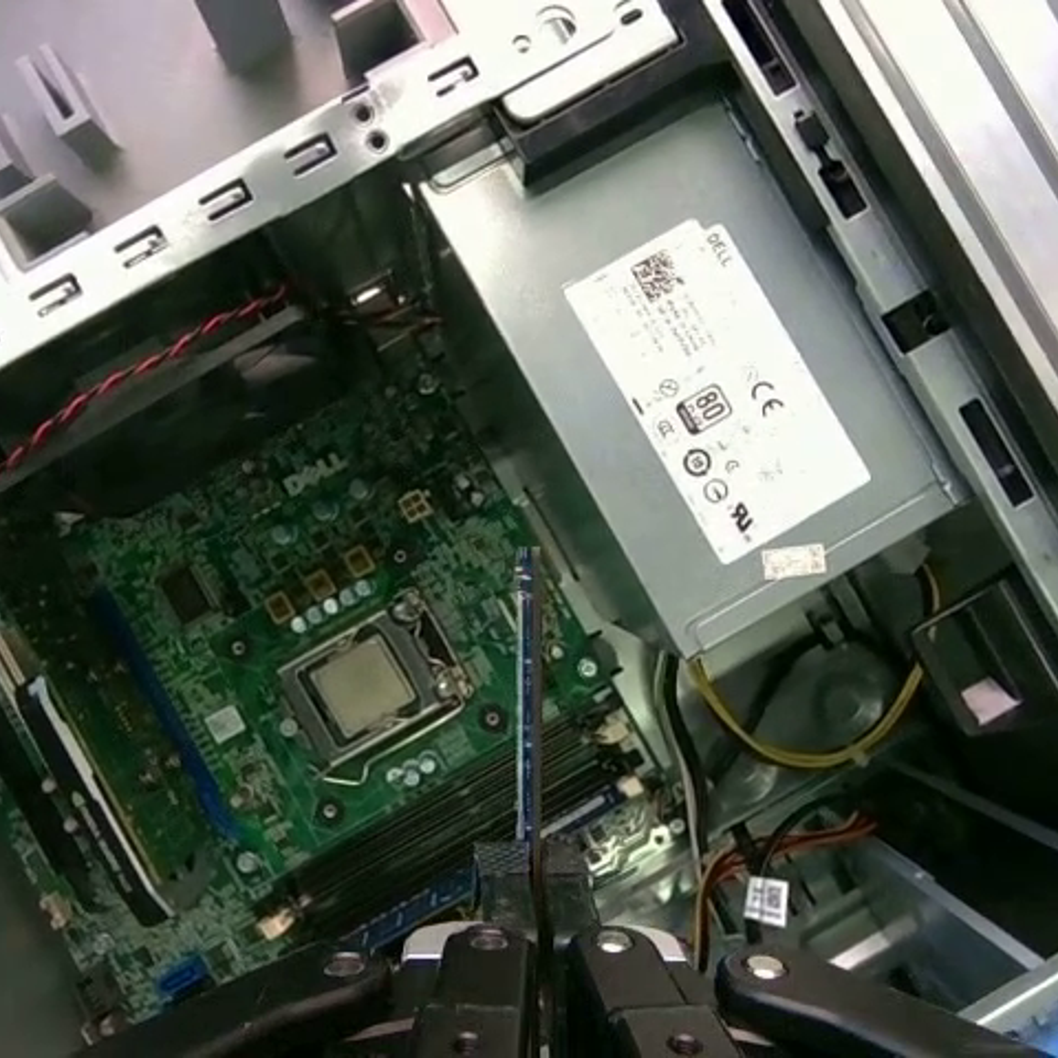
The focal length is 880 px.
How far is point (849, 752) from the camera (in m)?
0.310
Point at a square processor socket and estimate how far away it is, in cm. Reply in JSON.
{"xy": [362, 695], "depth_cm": 34.6}
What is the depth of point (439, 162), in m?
0.214
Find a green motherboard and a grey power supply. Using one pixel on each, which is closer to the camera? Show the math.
Green motherboard: at (287, 598), depth ~ 34.5 cm
Grey power supply: at (660, 375), depth ~ 21.3 cm
Compare the depths: 21.3 < 34.5
Closer: grey power supply
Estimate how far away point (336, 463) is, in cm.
35.3
